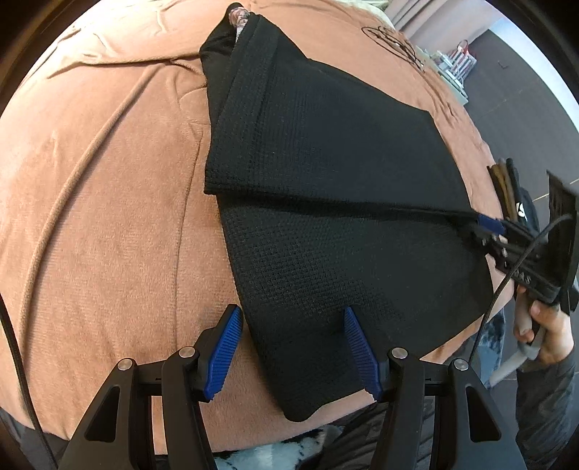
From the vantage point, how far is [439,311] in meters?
0.162

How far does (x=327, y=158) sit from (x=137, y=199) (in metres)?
0.125

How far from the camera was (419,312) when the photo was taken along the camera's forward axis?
152 mm

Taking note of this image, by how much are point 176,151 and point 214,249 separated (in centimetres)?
7.3

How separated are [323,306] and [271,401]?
0.064 m

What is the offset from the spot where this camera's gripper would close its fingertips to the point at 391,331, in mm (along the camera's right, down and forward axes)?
(70, 22, 6)

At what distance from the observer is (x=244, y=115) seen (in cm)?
11.9

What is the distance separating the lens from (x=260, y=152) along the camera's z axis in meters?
0.121

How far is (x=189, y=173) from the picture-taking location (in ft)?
0.401

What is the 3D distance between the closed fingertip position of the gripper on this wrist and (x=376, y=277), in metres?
0.061

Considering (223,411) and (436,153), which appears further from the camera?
(436,153)

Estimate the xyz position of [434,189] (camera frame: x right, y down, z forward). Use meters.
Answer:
(0.153, -0.065, 0.197)

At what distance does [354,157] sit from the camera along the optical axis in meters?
0.155

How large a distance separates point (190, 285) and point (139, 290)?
0.030m

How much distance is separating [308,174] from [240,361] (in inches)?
4.59

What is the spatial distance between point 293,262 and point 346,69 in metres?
0.309

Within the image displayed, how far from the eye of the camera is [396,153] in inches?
7.23

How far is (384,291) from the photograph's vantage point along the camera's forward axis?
0.466ft

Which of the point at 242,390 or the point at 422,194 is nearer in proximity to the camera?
the point at 242,390

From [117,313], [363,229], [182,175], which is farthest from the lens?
[363,229]

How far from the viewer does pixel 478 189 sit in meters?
0.297

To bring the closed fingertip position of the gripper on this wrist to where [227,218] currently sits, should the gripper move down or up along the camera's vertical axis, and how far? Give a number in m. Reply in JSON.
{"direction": "up", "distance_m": 0.052}

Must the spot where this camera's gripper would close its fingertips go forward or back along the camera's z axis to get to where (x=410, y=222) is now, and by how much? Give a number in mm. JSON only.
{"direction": "forward", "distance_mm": 44}

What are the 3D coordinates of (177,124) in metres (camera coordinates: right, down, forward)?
(-0.082, -0.090, 0.126)

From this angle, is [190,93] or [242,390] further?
[190,93]

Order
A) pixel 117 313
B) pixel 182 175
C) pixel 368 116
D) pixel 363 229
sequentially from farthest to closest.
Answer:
1. pixel 368 116
2. pixel 363 229
3. pixel 182 175
4. pixel 117 313

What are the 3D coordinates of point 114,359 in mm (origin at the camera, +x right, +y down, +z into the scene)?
(-94, 59, 79)
